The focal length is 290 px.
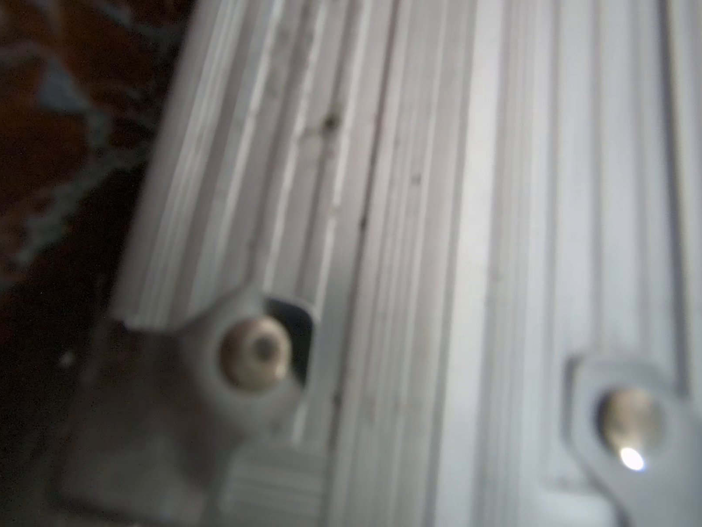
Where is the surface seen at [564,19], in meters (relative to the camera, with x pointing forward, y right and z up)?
(0.062, 0.044, 0.047)

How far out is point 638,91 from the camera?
0.195 ft

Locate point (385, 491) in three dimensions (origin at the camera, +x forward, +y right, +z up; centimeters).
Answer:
(4.4, 0.5, -3.2)

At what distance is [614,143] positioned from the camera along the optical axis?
0.057 m

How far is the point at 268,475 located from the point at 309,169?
4.8 centimetres

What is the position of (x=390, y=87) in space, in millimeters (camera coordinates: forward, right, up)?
(59, 8, 33)

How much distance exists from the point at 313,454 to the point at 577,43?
0.088m

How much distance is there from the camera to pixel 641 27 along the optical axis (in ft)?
0.204

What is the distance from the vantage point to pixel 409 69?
0.060 metres

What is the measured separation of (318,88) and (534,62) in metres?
0.044

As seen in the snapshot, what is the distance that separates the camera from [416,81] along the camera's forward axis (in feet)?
0.194

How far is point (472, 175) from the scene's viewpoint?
0.056m

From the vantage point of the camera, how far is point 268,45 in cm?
5.9

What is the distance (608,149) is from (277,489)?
0.080 meters

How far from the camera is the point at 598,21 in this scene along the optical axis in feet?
0.204

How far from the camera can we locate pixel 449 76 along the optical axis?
2.35 inches

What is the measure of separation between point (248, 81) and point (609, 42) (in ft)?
0.240
